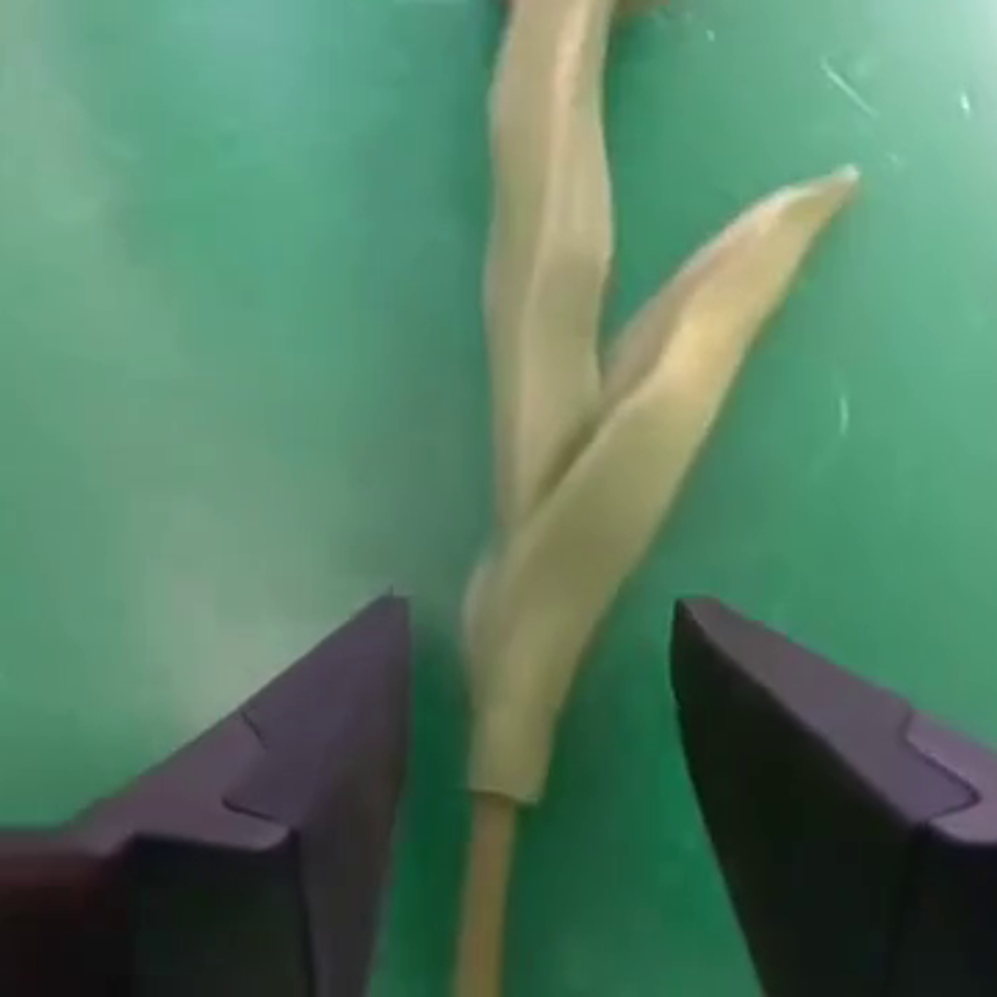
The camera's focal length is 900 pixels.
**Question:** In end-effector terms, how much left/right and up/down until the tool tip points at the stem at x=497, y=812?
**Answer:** 0.3 inches to the left, 0.7 inches down

